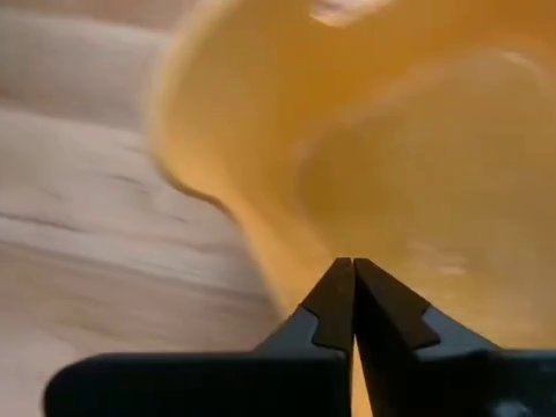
direct distance the orange bin at <466, 174>–point <168, 359>: 14.5 centimeters.
point <404, 291> / point <351, 205> distance: 7.8 centimeters.
the orange bin at <466, 174> depth: 14.7 centimeters.
far object point <351, 205> vs point <168, 359>: Point <351, 205>.
point <116, 80> depth estimate: 17.4 centimeters.
